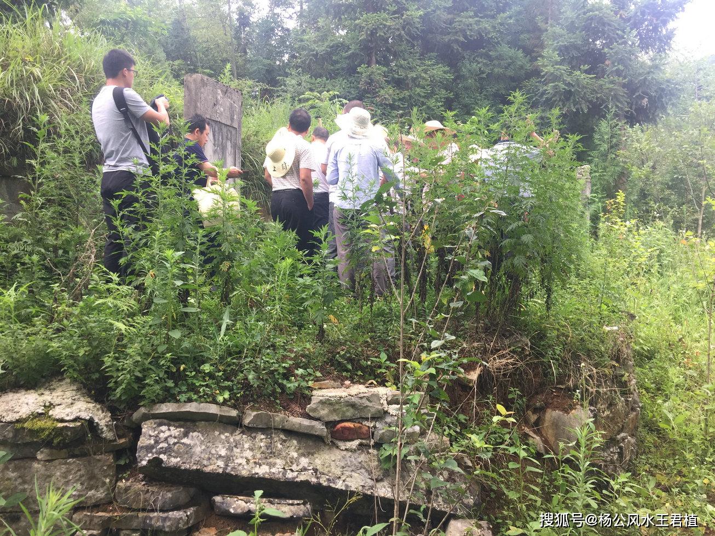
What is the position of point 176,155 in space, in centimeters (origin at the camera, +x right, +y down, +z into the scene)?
(-175, -108, 469)

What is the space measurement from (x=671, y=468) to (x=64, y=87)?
7743 mm

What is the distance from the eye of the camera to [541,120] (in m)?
15.1

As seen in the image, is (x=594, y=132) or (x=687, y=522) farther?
(x=594, y=132)

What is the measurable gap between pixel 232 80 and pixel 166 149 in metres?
11.5

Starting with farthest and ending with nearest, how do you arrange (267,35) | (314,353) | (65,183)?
(267,35) → (65,183) → (314,353)

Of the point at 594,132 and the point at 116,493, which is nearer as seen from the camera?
the point at 116,493

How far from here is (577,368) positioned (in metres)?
4.03

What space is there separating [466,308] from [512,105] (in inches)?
70.1

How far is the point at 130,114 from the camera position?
13.8ft

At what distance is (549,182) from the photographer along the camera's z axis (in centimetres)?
387

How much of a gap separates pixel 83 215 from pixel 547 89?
13294 millimetres

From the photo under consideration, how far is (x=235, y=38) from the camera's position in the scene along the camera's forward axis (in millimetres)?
22406

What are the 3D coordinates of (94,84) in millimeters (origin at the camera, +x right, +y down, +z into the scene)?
(-3539, -2472, 6555)

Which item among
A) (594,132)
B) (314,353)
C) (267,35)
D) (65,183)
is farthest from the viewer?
(267,35)

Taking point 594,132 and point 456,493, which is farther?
point 594,132

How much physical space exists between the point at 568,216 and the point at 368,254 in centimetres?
169

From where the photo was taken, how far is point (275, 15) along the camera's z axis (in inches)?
864

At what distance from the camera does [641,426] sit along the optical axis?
430cm

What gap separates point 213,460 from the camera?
2842 millimetres

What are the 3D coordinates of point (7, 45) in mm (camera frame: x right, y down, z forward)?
(-4414, -2807, 6141)

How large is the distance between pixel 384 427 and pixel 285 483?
73 centimetres

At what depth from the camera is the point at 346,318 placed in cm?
399
